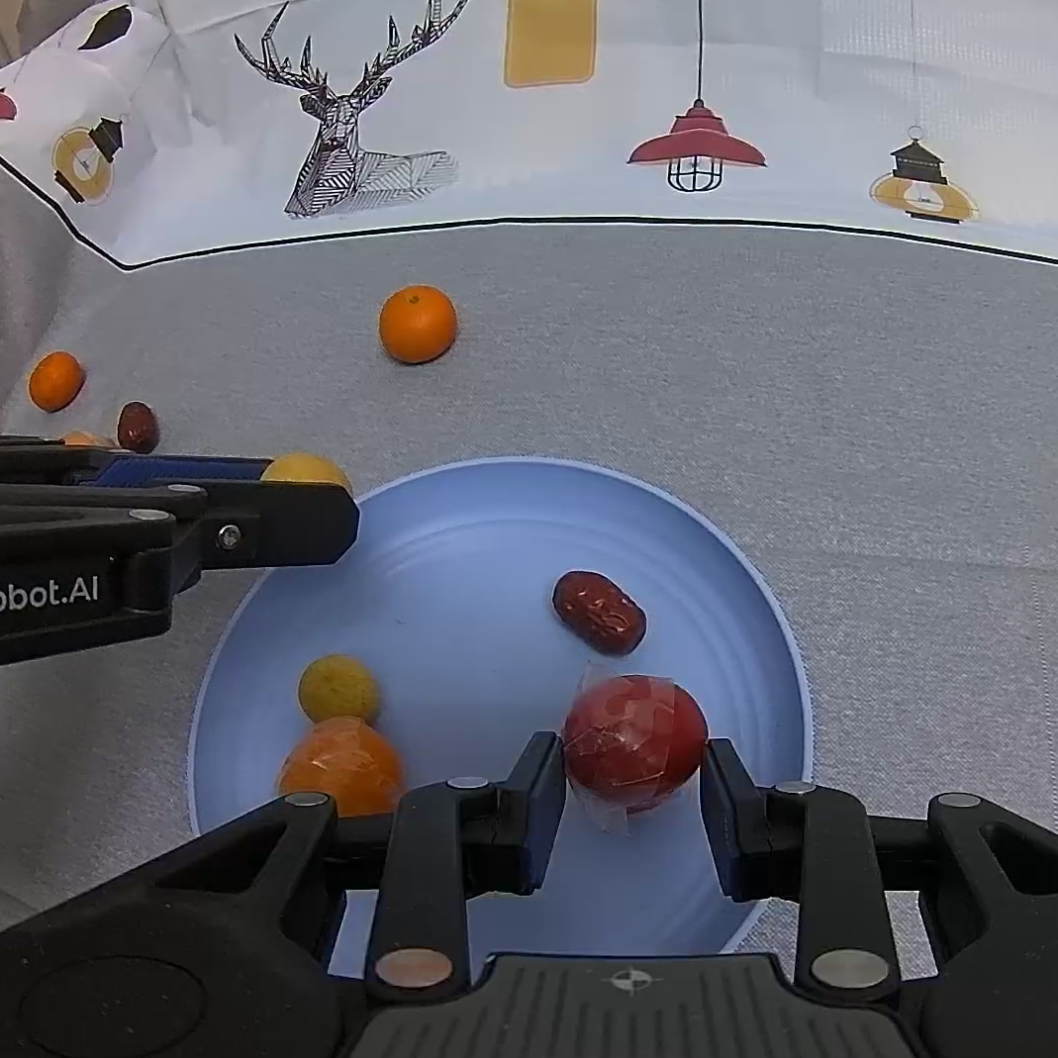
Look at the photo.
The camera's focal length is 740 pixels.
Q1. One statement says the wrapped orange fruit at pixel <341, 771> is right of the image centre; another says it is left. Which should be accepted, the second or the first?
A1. the second

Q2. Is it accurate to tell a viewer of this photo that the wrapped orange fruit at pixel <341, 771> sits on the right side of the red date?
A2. no

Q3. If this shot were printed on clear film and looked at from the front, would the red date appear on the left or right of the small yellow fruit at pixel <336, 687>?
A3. right

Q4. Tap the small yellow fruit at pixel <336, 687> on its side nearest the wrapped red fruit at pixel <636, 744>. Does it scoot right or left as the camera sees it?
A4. left

